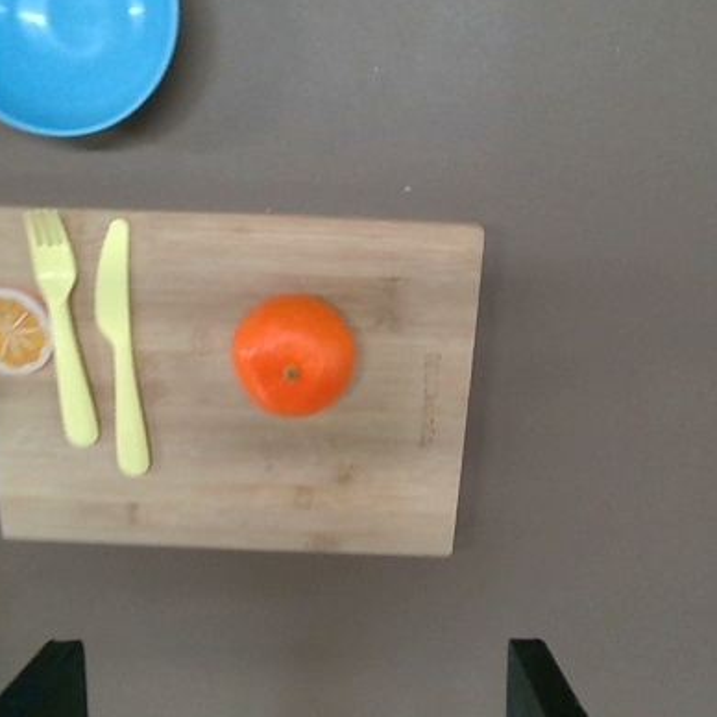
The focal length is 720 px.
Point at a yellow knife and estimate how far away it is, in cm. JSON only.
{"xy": [113, 320], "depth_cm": 46.4}
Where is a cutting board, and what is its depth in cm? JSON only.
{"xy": [361, 477], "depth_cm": 50.5}
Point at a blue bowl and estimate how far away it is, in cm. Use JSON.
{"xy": [52, 26], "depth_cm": 41.3}
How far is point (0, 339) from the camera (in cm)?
46.7
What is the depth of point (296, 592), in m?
0.551
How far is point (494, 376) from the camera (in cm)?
49.3
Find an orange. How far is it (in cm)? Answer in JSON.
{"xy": [294, 348], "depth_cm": 41.7}
